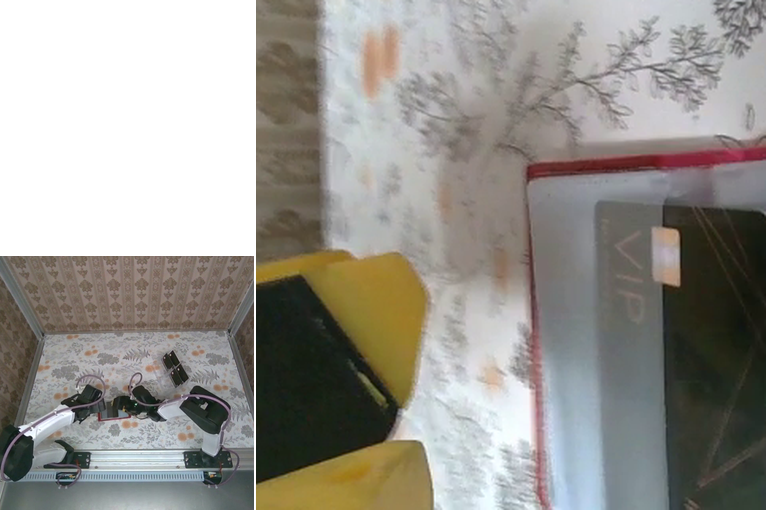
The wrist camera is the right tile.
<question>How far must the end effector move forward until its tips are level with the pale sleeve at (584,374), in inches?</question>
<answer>That'd be 2.4 in.</answer>
